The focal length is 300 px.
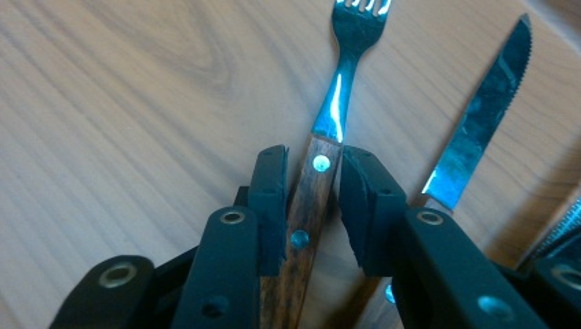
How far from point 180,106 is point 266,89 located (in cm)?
3.4

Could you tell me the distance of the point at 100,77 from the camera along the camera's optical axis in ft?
0.374

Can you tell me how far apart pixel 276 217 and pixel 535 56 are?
0.474 feet

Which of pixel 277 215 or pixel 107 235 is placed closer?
pixel 277 215

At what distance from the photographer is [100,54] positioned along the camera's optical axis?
11.6 centimetres

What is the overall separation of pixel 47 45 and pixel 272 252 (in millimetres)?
119

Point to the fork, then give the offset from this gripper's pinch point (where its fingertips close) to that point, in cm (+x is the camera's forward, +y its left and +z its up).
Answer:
(322, 158), offset (-1.9, -0.1, 0.8)

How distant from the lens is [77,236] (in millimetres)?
101

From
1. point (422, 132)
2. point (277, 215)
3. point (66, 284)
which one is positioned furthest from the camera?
point (422, 132)

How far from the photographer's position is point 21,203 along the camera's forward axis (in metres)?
0.101

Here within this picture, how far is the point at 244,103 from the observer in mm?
117

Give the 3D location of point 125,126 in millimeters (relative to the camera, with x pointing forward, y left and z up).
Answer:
(111, 61, 14)

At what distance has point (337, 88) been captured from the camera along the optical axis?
4.71 inches

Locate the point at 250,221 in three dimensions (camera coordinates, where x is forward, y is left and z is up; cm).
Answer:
(6.9, 0.9, -1.3)

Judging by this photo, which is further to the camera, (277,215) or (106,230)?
(106,230)

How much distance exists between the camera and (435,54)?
0.430 feet

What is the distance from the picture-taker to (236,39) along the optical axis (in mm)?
123

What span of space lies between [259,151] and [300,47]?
0.160 ft
